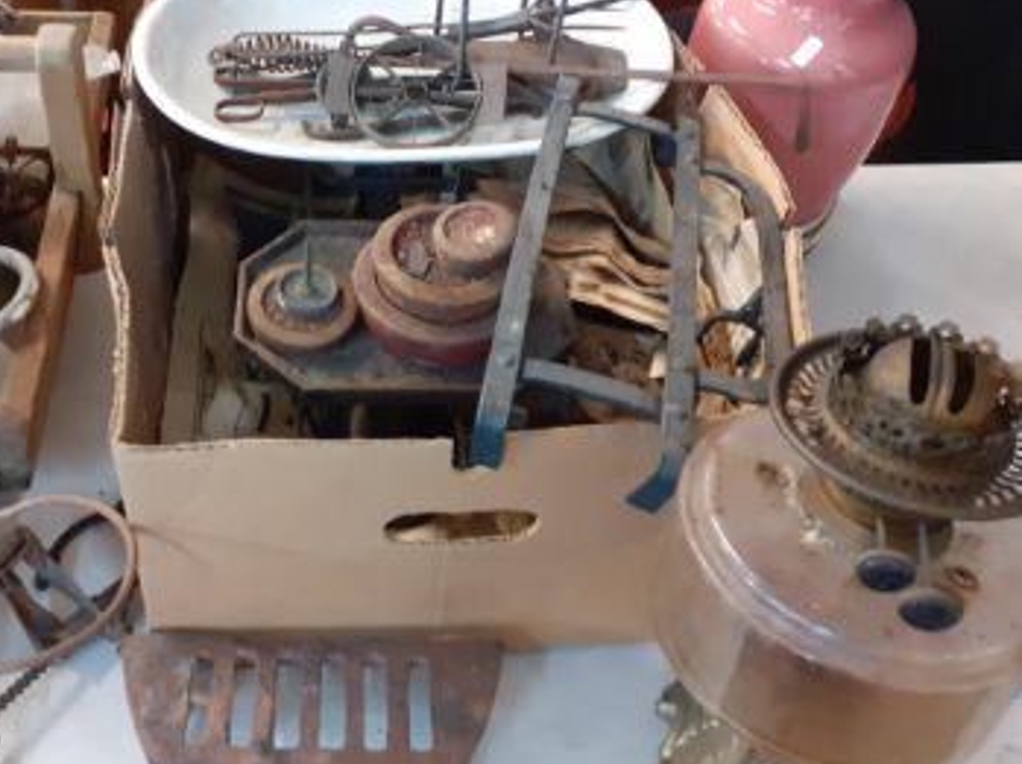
<question>Is the width of the cardboard box near <376, 484> above 0.2 m? Return a boolean.</question>
<answer>True</answer>
<question>distance the cardboard box near <376, 484> and the rusty metal tool near <311, 706></question>
<answer>0.160 m.</answer>
<question>What is the distance between the camera and the rusty metal tool near <311, 706>?</question>
<answer>1.085 m.</answer>
